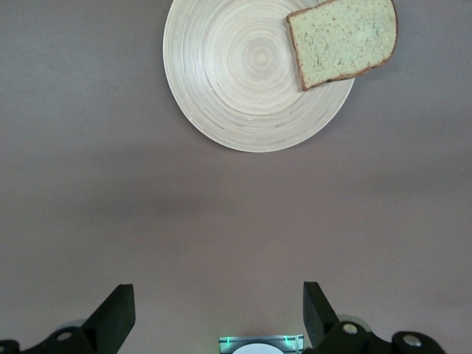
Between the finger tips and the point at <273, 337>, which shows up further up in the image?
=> the finger tips
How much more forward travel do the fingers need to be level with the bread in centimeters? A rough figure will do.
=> 28 centimetres
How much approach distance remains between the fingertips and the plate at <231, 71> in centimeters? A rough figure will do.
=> 33 centimetres
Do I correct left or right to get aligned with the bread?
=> right
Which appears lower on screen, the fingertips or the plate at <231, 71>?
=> the fingertips
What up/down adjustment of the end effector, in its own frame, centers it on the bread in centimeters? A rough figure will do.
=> 25 centimetres up
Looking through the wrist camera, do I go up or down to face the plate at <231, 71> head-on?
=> up
